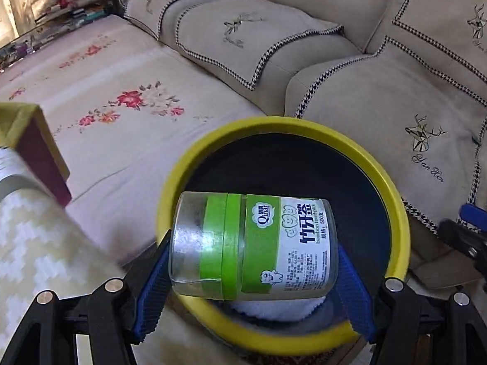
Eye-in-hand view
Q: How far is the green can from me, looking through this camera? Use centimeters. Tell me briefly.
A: The green can sits about 9.2cm away.
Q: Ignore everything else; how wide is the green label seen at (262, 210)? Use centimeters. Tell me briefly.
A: Just about 1.2cm.
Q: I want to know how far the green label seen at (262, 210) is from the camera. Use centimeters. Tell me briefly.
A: Depth: 10.4cm.
